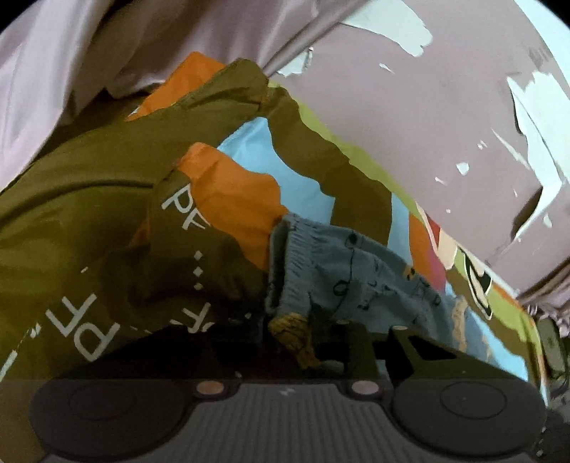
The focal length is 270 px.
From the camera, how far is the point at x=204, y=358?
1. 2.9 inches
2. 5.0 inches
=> 1
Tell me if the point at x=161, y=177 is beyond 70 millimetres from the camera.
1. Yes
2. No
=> 1
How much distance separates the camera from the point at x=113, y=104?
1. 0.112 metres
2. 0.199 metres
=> 2
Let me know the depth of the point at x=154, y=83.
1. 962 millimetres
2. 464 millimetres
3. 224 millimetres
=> 3
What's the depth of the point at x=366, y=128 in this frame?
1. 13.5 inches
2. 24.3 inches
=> 1
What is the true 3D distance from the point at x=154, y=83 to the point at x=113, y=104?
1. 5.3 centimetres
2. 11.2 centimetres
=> 1
